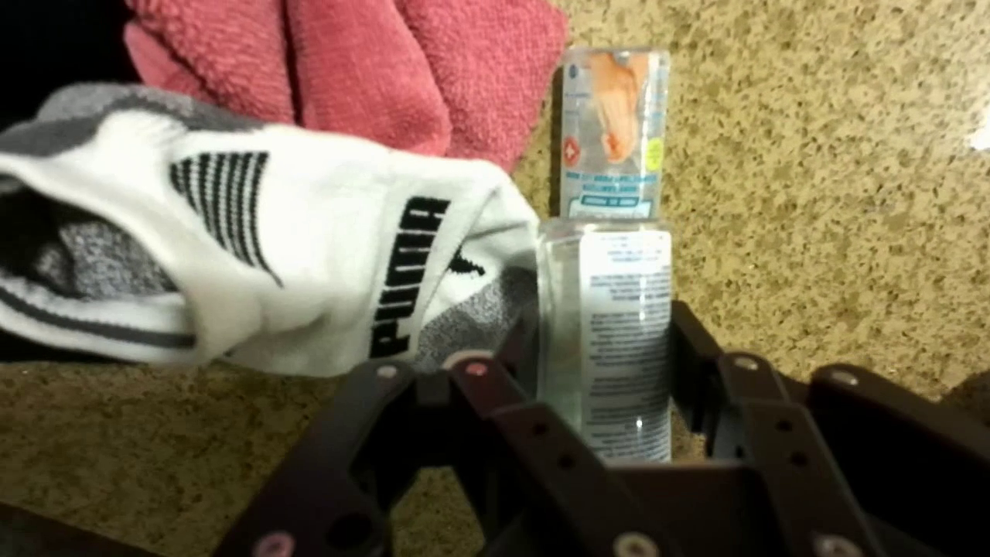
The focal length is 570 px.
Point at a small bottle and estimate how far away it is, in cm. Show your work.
Pixel: (603, 257)
Edges: (540, 340), (668, 340)
Span in pixels = 668 - 540 = 128 px
Real span: about 3.4 cm
Distance = focal length * real span / span in pixels = 570 * 3.4 / 128 = 15.1 cm
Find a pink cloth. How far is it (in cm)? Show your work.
Pixel: (418, 74)
Edges: (151, 85), (547, 85)
Span in pixels = 547 - 151 = 396 px
Real span: about 11.3 cm
Distance = focal length * real span / span in pixels = 570 * 11.3 / 396 = 16.3 cm
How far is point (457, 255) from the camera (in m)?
0.213
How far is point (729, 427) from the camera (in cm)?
11.8
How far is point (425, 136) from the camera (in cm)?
17.4
